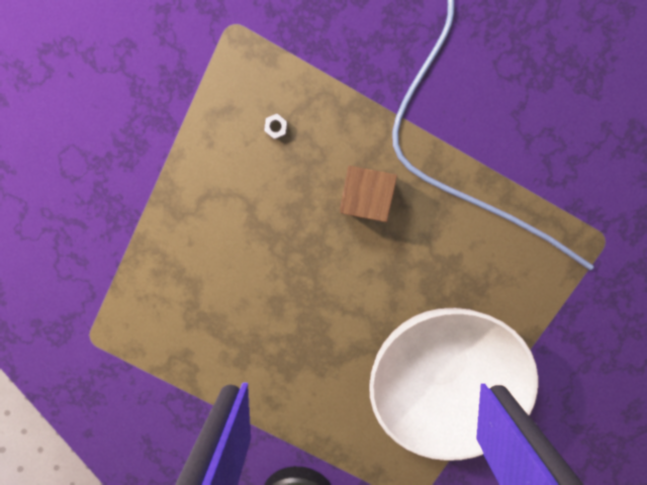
### Could you estimate how far the cube @ x=367, y=193 is from the camera (inches)? A rough figure will do.
Close to 13 in.

### The nut @ x=269, y=123 from the cube @ x=367, y=193, distance (inches)? A rough figure will do.
About 5 in, straight-line.

### Taking depth into account, what's the distance between the bowl @ x=447, y=379 and the spot at pixel x=18, y=290 (inches)? A rough figure will do.
Looks like 19 in.

### Need depth of the spot at pixel x=16, y=32 from the camera. Measure in inches. A rough figure will do.
14 in or so.

### Tell me if the nut @ x=269, y=123 is beyond 8 in from the camera.
Yep.

